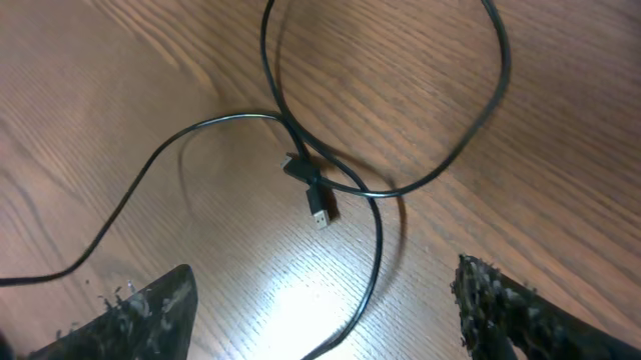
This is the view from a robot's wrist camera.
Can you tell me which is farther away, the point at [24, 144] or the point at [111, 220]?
the point at [24, 144]

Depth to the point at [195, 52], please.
31.5 cm

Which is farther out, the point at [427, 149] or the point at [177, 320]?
the point at [427, 149]

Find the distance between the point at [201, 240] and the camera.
29.6 cm

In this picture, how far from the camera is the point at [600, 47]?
20.4 cm

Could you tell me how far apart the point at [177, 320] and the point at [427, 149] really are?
19.7 cm

